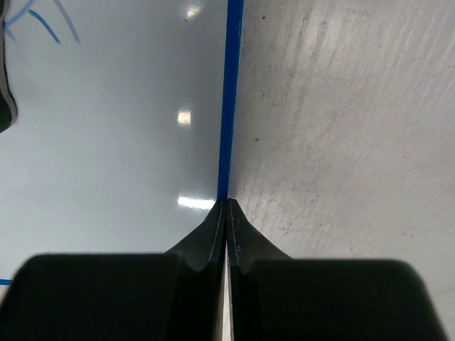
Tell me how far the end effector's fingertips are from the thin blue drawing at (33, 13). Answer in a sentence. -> Right now, the thin blue drawing at (33, 13) is 11.7 cm from the gripper tips.
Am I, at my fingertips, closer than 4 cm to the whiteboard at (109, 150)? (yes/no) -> No
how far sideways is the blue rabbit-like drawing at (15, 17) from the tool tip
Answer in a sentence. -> The TCP must translate sideways to align with the blue rabbit-like drawing at (15, 17), by 8.2 cm to the left.
